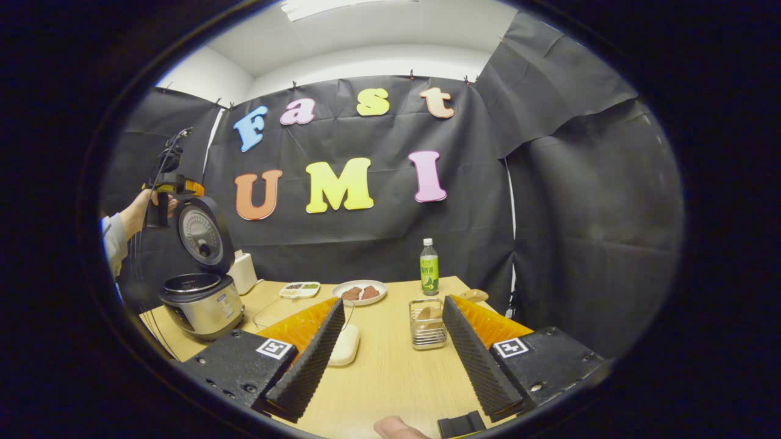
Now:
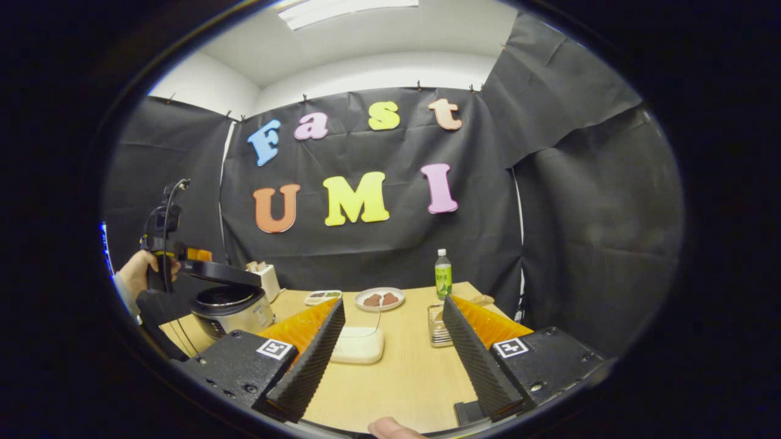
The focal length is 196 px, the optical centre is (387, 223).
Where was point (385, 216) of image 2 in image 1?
[369, 203]
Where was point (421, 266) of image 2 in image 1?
[406, 258]
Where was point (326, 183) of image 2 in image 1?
[309, 168]
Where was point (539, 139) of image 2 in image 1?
[535, 127]
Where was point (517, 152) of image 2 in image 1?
[511, 141]
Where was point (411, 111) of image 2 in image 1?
[402, 98]
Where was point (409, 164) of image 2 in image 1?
[396, 151]
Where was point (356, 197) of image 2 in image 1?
[339, 184]
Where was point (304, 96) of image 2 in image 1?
[293, 83]
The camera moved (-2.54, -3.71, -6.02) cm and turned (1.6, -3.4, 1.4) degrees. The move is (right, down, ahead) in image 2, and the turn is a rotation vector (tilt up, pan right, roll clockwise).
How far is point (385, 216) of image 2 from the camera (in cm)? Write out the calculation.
Same point in image 1: (369, 203)
Lens distortion: small
Without the rotation = (369, 203) rotated by (-1.6, 3.4, -1.4) degrees = (380, 209)
Shift in y = 209 - 216 = -7 px, too small to triangulate
Depth ≈ 103.3 cm
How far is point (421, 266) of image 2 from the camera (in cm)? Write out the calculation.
Same point in image 1: (406, 258)
Lens distortion: small
Without the rotation = (406, 258) rotated by (-1.6, 3.4, -1.4) degrees = (419, 263)
Shift in y = 263 - 266 = -3 px, too small to triangulate
Depth ≈ 100.5 cm
